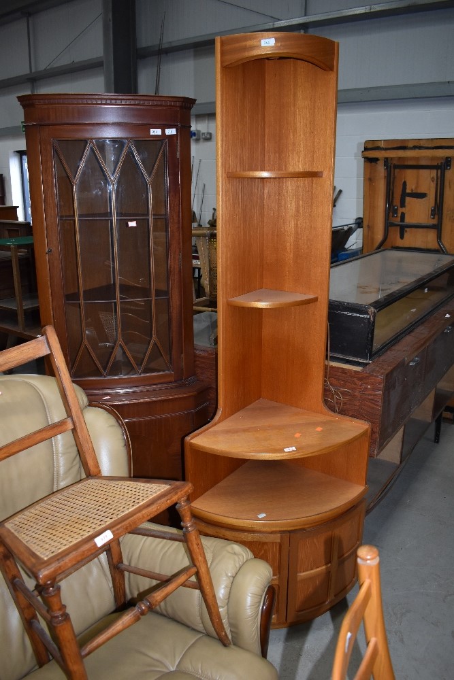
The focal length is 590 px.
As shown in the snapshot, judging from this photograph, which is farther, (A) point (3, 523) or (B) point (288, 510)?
(B) point (288, 510)

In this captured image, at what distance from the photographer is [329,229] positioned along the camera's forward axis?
1.99m

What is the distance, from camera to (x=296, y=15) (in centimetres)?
567

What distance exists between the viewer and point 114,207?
7.32ft

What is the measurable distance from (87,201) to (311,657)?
180 cm

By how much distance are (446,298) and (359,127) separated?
3115mm

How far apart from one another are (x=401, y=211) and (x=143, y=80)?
4464 millimetres

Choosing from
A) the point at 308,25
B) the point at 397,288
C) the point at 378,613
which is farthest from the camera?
the point at 308,25

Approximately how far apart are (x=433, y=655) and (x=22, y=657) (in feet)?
4.42

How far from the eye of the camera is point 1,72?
904cm

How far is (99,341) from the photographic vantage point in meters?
2.36

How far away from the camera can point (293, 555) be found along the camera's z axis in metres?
1.98

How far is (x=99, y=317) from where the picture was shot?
2.33 m

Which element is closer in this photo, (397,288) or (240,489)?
(240,489)

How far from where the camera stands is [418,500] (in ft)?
9.58

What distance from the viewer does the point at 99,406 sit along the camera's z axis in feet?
5.65

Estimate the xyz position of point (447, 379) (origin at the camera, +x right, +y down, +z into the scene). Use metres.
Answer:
(1.27, 0.23, 3.38)

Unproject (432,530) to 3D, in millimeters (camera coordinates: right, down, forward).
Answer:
(937, 868, 2668)

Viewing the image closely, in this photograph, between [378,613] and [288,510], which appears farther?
[288,510]

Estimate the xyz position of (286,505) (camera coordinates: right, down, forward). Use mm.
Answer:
(207, 579, 2045)

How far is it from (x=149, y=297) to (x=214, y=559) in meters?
1.13

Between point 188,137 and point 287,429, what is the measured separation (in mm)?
1179

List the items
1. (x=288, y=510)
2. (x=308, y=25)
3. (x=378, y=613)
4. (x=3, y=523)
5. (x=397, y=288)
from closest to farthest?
(x=378, y=613)
(x=3, y=523)
(x=288, y=510)
(x=397, y=288)
(x=308, y=25)
